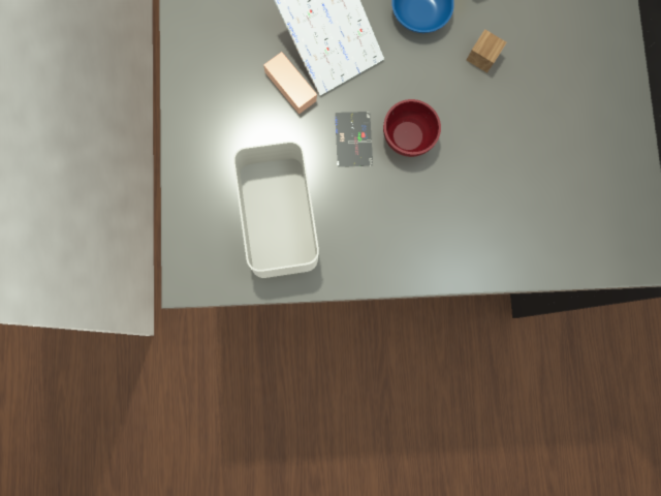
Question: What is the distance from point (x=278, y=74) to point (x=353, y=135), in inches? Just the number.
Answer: 6

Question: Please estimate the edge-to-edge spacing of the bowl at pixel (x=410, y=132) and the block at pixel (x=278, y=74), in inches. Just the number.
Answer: 4

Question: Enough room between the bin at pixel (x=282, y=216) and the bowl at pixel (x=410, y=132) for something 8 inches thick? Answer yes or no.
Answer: No

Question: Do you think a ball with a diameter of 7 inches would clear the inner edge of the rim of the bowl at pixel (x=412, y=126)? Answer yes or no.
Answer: No

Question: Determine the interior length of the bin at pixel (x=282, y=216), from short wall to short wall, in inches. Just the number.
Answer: 7

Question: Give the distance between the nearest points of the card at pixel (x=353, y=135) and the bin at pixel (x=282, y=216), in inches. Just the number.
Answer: 2

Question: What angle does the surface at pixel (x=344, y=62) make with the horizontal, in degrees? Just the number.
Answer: 32

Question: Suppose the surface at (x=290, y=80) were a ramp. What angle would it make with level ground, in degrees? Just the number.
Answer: 0

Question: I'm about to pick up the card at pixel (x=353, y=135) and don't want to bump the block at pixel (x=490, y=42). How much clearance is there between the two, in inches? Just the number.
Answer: 7

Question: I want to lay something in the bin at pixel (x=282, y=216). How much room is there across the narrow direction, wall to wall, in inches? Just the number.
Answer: 4

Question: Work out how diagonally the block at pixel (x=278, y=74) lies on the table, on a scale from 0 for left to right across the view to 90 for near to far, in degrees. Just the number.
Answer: 52

